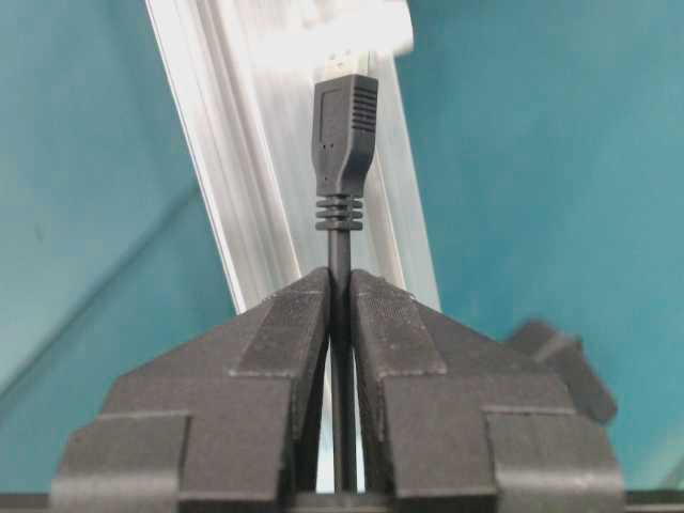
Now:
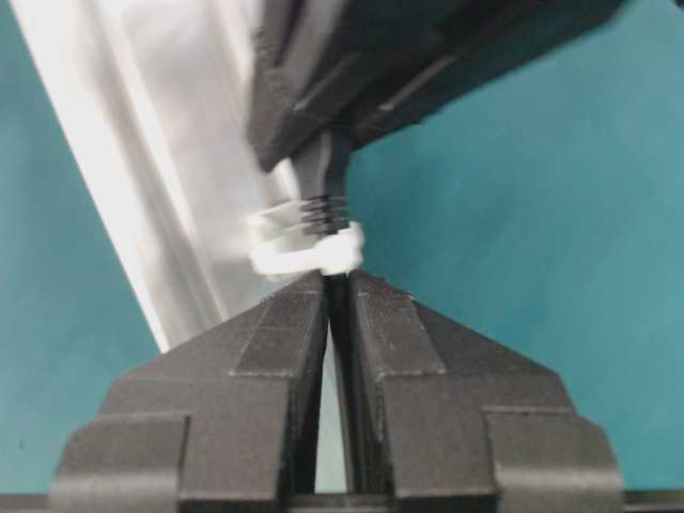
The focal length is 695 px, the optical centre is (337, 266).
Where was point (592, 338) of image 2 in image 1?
[629, 245]
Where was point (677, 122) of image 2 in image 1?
out of view
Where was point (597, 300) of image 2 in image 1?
[642, 208]
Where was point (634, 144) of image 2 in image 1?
out of view
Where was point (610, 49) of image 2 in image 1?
out of view
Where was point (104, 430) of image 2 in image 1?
on the gripper
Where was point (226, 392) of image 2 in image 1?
on the gripper
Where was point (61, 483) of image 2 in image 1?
on the gripper
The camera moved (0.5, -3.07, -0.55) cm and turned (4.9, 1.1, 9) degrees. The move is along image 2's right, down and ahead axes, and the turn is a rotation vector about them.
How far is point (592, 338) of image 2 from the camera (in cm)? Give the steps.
In image 1: (629, 245)
Lens distortion: small
Corrected for the turn = (629, 245) rotated by (-4.9, -1.1, -9) degrees = (611, 260)
Disparity in y = 260 - 338 = -78 px
Pixels from centre = 260 - 266 = -6 px
Depth = (focal length · move down - pixels from centre · move ahead) / disparity = (695 · (-3.07) - (-6) · (-0.55)) / (-78) = (-2133.65 - 3.3) / (-78) = -2136.95 / (-78) = 27.4 cm
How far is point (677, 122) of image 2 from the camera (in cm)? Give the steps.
In image 1: out of view, so can't triangulate
Depth by eye ≈ 27.5 cm
